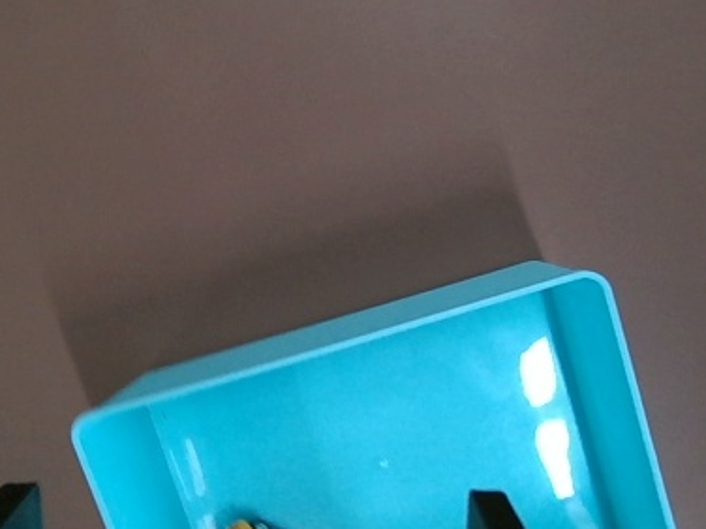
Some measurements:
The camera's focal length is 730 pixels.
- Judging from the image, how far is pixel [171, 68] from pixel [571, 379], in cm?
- Approx. 34.9 cm.
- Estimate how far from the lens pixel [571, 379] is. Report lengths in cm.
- Approx. 51.9 cm.
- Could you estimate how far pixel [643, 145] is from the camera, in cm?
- Approx. 49.1 cm.
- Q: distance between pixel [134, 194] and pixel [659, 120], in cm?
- Approx. 35.7 cm.
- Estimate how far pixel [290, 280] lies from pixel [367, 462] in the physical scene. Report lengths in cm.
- Approx. 14.4 cm.
